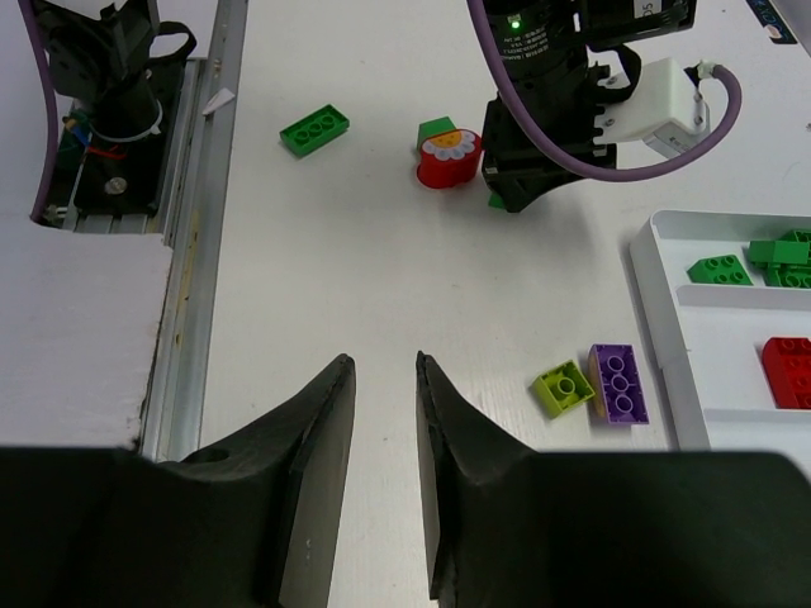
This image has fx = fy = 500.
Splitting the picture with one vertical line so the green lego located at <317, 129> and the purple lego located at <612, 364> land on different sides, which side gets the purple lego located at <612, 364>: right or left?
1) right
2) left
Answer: 1
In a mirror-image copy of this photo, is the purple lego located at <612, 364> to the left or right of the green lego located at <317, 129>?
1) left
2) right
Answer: 1
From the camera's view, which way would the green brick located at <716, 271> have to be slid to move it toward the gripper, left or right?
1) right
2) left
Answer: 2
